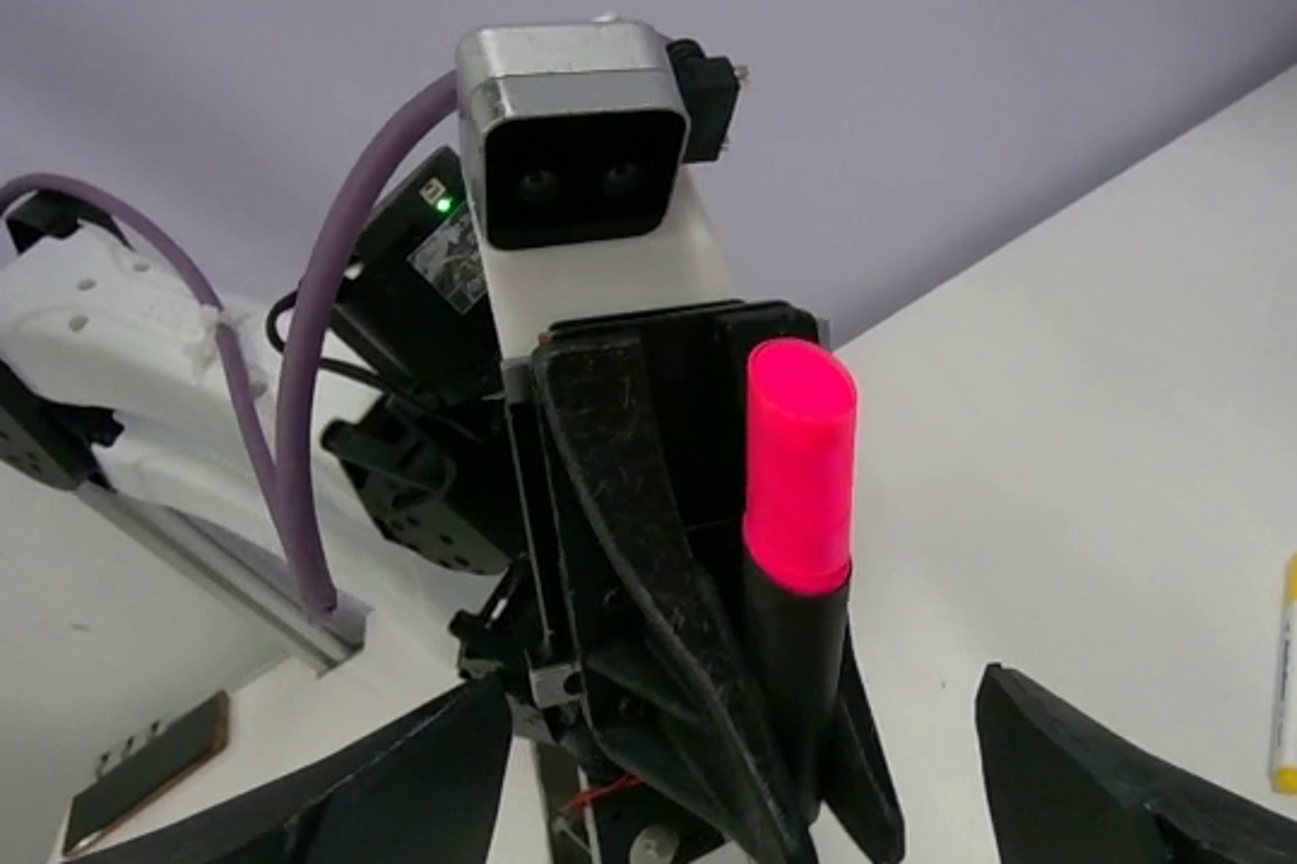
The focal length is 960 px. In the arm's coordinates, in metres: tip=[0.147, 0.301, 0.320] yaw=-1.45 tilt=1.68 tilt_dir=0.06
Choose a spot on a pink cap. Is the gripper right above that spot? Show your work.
Pink cap: pixel (800, 504)
Spot straight below the gripper: (873, 861)
Error right in the image: about 0.018 m (measured parallel to the ground, though from here the point appears left of the landing spot)
Error up in the image: about 0.020 m
Image right, in the arm's axes = (cos(yaw), sin(yaw)) = (cos(-1.45), sin(-1.45)) = (0.121, -0.993)
Image up, in the arm's axes = (-sin(yaw), cos(yaw)) = (0.993, 0.121)
Move = error right * image right + error up * image up = 0.018 * (0.121, -0.993) + 0.020 * (0.993, 0.121) = (0.022, -0.015) m
New position = tip + move = (0.147, 0.301) + (0.022, -0.015) = (0.169, 0.286) m
Distance to move = sqrt(0.022^2 + (-0.015)^2) = 0.027 m
Lined up (within 0.02 m)? 0.027 >= 0.02, so no
